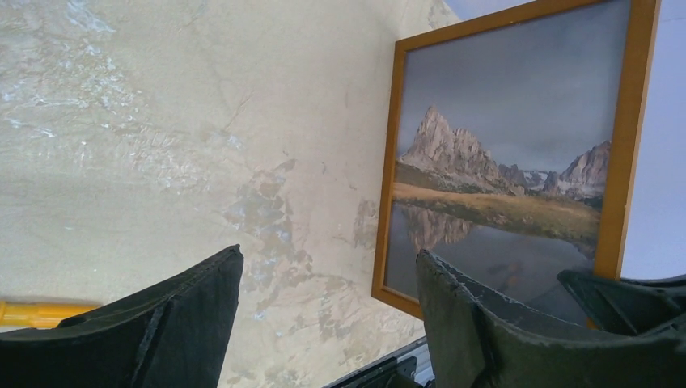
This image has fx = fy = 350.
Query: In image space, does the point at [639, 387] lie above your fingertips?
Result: no
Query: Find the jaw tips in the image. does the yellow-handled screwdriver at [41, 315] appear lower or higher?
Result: lower
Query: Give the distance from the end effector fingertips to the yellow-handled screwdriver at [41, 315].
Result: around 25.3 cm
